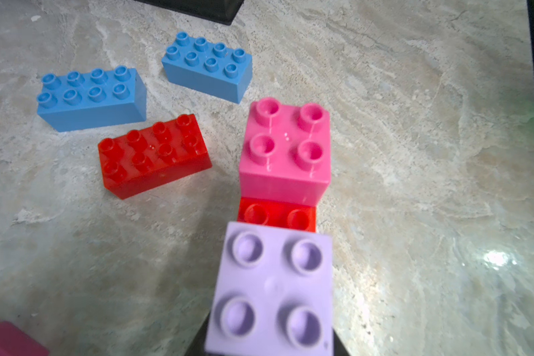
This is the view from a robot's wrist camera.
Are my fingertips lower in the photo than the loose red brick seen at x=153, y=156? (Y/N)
Y.
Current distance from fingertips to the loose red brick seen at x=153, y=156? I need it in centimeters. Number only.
11.0
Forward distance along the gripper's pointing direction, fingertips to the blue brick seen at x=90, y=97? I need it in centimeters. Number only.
9.9
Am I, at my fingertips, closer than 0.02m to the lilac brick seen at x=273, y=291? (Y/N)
N.
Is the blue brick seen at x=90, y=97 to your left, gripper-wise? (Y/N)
Y.
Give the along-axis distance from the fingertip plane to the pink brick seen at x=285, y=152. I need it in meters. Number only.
0.008
